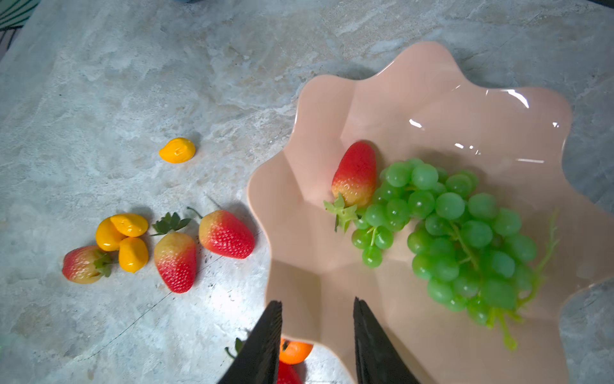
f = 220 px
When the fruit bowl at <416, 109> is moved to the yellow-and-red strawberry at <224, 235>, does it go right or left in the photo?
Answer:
left
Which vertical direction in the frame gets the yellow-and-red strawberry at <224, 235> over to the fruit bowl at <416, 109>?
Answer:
up
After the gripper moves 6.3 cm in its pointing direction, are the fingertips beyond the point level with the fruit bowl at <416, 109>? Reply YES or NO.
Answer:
NO
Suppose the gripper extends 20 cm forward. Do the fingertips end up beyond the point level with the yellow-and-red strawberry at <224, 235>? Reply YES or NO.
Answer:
YES
